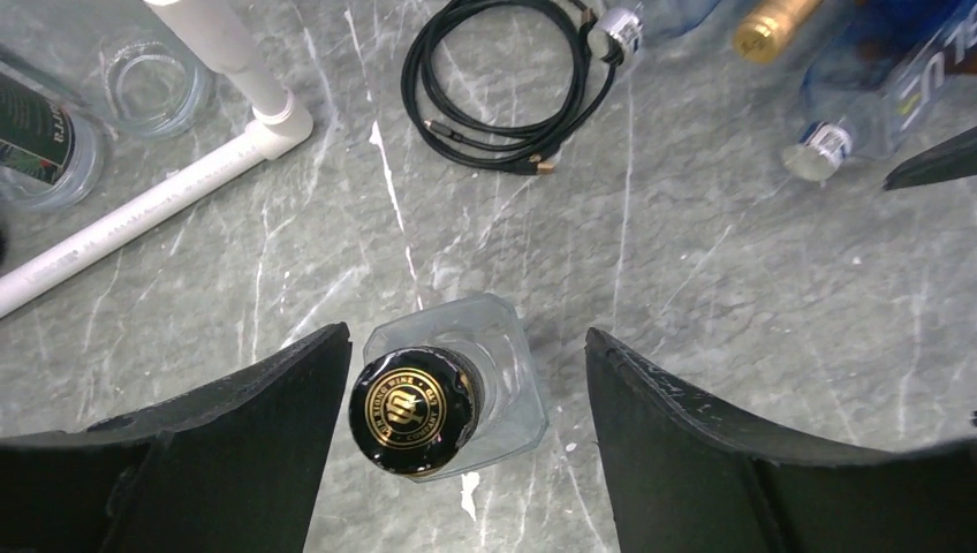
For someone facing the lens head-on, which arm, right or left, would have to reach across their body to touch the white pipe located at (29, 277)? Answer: left
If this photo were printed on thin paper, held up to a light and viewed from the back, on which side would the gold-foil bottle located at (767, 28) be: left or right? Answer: left
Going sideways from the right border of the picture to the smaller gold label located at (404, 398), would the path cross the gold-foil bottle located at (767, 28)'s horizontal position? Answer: yes
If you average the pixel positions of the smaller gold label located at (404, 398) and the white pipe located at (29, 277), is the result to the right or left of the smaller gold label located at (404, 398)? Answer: left
